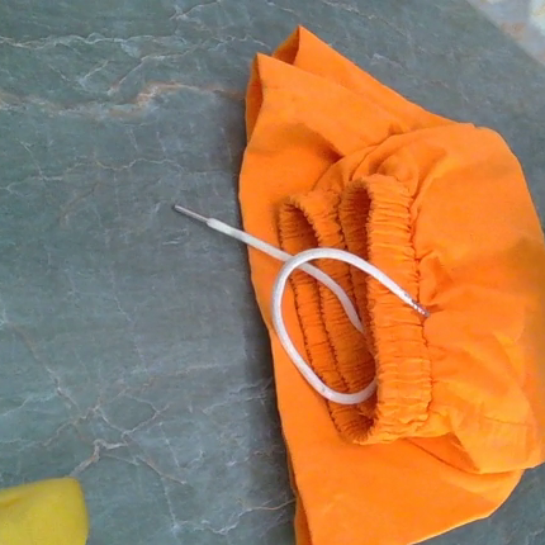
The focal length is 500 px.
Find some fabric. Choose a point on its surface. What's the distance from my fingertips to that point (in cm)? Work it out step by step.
Where the fingertips would meet: at (328, 490), depth ≈ 9.4 cm
Fabric: at (478, 347), depth ≈ 30.8 cm
Ahead = object depth − fingertip depth = 30.8 − 9.4 = 21.4 cm
Right of the fingertips ≈ 9.5 cm
Down from the fingertips ≈ -0.8 cm
Total distance = √(ahead² + right² + down²) = √(21.4² + 9.5² + (-0.8)²) = 23.4 cm
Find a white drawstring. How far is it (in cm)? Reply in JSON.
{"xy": [293, 262], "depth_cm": 26.5}
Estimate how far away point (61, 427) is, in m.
0.210
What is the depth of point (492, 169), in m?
0.382
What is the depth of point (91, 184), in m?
0.239
